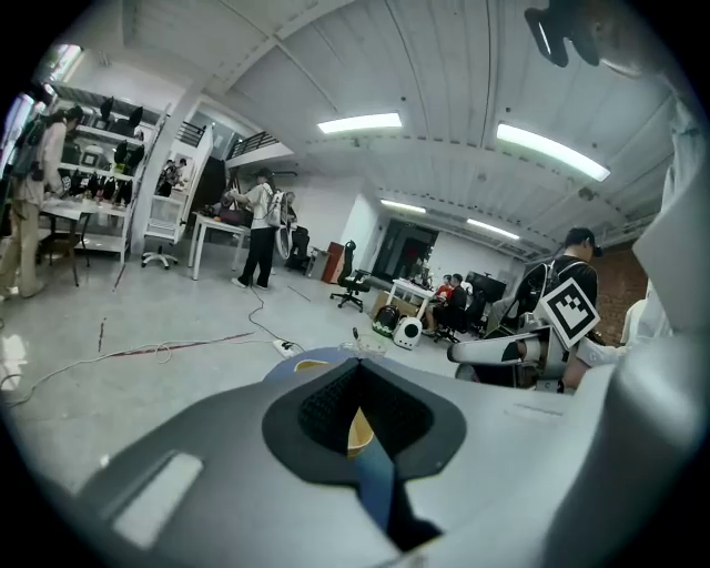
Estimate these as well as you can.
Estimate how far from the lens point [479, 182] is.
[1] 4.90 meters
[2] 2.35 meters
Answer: 2
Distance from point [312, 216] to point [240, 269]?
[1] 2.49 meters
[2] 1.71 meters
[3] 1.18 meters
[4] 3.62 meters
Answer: 1
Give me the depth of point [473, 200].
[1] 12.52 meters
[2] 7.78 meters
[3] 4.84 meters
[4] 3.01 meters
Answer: 4
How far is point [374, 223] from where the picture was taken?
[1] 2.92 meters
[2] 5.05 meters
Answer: 2
